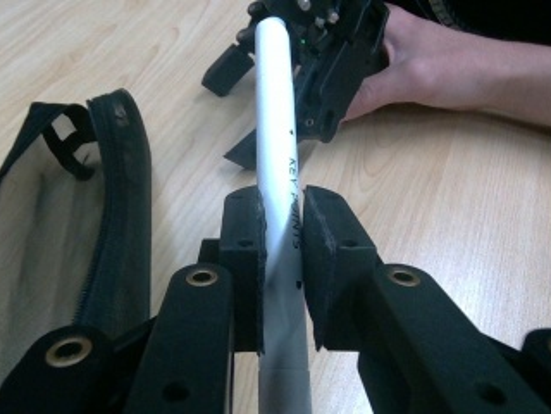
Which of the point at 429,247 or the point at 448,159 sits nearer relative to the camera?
the point at 429,247

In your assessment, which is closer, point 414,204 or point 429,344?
point 429,344

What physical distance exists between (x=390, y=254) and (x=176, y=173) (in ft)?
0.503

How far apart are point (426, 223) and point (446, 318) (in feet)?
0.661

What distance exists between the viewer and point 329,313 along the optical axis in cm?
8.2

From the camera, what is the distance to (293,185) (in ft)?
0.375

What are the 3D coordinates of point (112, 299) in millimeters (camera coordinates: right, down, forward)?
(-64, 36, 141)

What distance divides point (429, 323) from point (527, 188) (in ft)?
0.856

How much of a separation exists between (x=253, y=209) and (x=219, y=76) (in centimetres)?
22.5

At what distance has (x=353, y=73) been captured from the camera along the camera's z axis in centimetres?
22.2

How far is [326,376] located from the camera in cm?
19.7

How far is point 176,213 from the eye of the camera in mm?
244

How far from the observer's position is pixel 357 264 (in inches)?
3.08

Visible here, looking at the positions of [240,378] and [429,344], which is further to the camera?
[240,378]

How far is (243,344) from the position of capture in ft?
0.268

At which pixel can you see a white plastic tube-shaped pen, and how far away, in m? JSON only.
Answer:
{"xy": [276, 156], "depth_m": 0.118}

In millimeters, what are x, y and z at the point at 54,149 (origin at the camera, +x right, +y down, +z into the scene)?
(-143, -37, 229)

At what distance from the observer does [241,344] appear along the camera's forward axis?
3.22 inches
